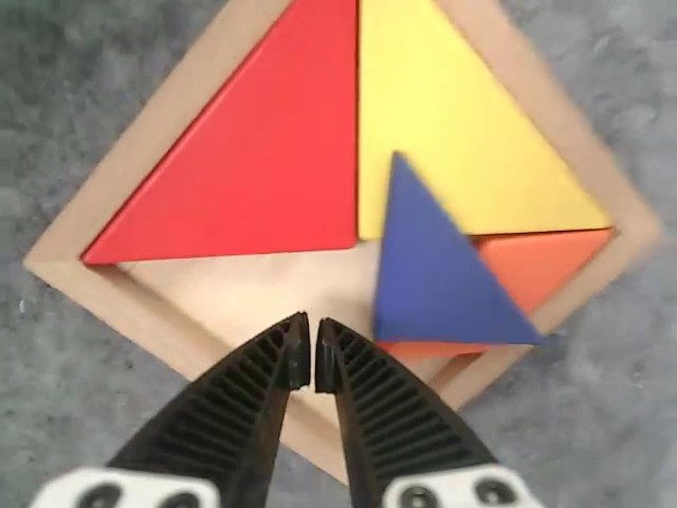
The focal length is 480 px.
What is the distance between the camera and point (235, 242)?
12.4cm

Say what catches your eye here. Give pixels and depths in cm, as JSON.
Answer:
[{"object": "wooden tray", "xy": [54, 262], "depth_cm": 12.2}]

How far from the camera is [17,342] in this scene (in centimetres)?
13.6

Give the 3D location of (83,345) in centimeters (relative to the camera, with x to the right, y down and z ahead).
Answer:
(-7.7, 2.6, 13.8)

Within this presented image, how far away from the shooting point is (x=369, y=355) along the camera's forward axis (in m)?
0.113

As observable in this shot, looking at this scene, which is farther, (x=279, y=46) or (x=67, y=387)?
(x=67, y=387)

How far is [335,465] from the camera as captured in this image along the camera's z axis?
156 mm

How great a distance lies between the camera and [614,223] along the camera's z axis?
0.133 m

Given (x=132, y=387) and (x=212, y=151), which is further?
(x=132, y=387)

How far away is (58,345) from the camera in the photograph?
0.451 feet

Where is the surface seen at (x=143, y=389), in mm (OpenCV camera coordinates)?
(-63, 41, 146)

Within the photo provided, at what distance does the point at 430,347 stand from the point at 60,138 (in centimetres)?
11.3

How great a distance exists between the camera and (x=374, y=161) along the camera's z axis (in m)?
0.121

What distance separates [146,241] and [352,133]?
2.32 inches

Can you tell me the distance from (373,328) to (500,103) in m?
0.069

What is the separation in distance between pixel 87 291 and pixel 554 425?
0.514 feet

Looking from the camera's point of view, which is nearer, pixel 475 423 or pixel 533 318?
pixel 533 318

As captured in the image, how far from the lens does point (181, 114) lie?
114 millimetres
